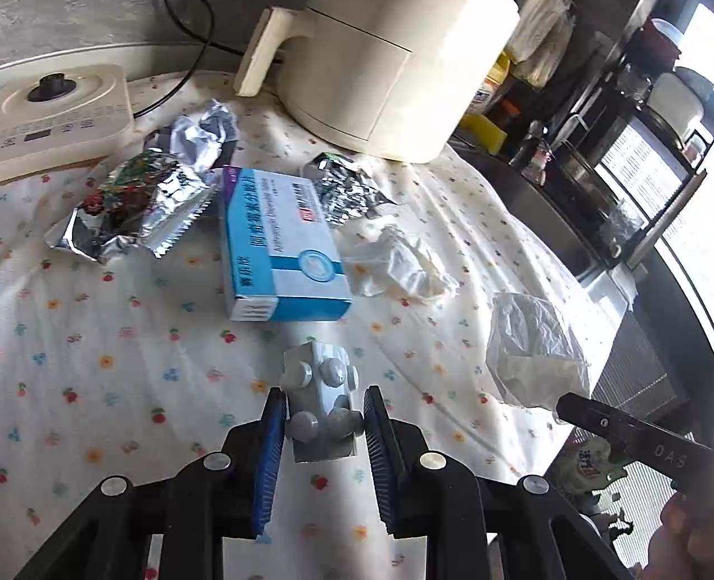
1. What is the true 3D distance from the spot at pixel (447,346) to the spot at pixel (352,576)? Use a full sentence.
The spot at pixel (447,346) and the spot at pixel (352,576) are 16.2 centimeters apart.
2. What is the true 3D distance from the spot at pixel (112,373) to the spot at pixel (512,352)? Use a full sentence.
The spot at pixel (112,373) and the spot at pixel (512,352) are 22.3 centimeters apart.
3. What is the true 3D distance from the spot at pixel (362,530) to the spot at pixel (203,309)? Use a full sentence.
The spot at pixel (362,530) and the spot at pixel (203,309) are 14.0 centimeters apart.
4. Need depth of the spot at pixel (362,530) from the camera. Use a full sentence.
Looking through the camera, the spot at pixel (362,530) is about 13.1 centimeters away.
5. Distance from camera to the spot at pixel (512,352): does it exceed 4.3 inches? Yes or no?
Yes
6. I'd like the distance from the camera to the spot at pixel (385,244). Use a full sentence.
The spot at pixel (385,244) sits 24.7 centimeters from the camera.
